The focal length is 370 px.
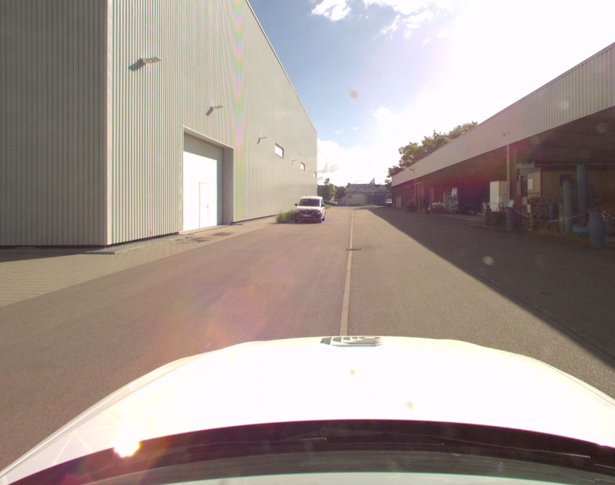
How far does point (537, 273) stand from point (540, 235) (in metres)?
7.05

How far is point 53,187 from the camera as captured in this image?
36.5 ft

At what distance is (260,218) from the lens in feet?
93.7

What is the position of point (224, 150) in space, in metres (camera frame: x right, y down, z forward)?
(-4.76, -5.37, 21.51)

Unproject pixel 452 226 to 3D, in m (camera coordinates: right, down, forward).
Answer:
(7.50, -0.80, 18.24)

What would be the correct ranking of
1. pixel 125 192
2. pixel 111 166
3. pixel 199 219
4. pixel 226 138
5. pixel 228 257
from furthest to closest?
1. pixel 226 138
2. pixel 199 219
3. pixel 125 192
4. pixel 111 166
5. pixel 228 257

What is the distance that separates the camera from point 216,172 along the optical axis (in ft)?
68.0

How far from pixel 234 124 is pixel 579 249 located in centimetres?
1811

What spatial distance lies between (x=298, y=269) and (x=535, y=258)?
550 centimetres

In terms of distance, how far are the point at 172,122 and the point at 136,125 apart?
2.41 meters

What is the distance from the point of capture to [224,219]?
21.9 meters

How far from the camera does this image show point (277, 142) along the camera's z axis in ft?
109

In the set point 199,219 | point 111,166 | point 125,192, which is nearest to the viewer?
point 111,166

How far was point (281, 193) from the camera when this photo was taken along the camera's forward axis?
116 ft

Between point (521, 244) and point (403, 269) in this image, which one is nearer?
point (403, 269)

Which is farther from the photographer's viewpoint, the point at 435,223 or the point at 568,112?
the point at 435,223

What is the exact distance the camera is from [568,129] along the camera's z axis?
18841 mm

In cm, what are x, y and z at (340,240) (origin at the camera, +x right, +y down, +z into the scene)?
(136, -10, 1444)

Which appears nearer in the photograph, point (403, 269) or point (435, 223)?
point (403, 269)

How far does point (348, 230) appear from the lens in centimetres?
1930

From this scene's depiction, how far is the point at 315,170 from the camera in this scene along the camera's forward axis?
66.2 metres

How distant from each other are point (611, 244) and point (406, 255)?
5.81 meters

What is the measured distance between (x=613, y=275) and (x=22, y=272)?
37.2 ft
